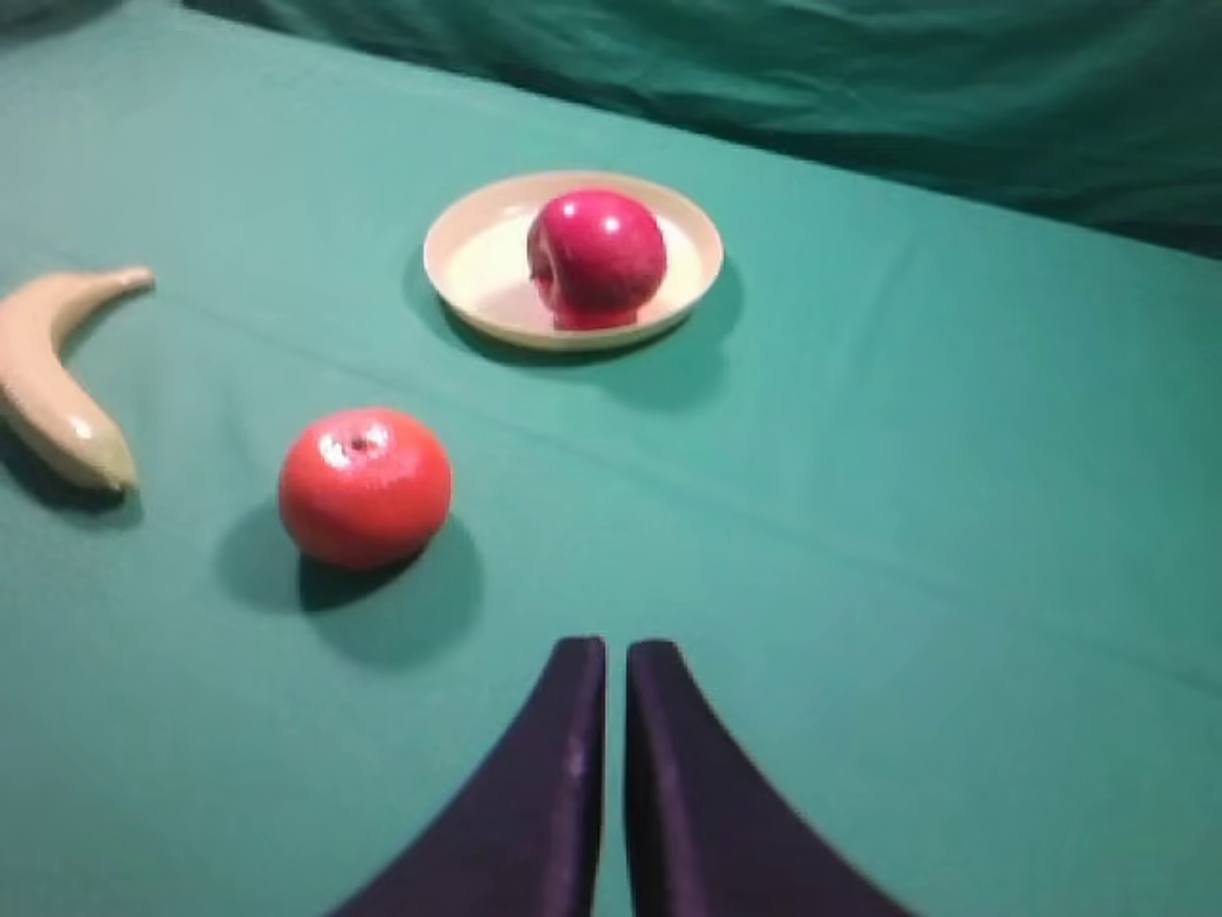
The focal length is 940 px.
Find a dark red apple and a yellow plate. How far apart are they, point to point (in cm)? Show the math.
Dark red apple: at (594, 253), depth ≈ 45.6 cm
Yellow plate: at (476, 270), depth ≈ 52.8 cm
Gap in the image plane ≈ 6.7 cm
Depth gap = 52.8 - 45.6 = 7.2 cm
Distance = √(gap in the image plane² + depth gap²) = √(6.7² + 7.2²) = 9.8 cm
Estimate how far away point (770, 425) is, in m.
0.461
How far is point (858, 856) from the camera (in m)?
0.323
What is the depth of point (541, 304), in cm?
50.5
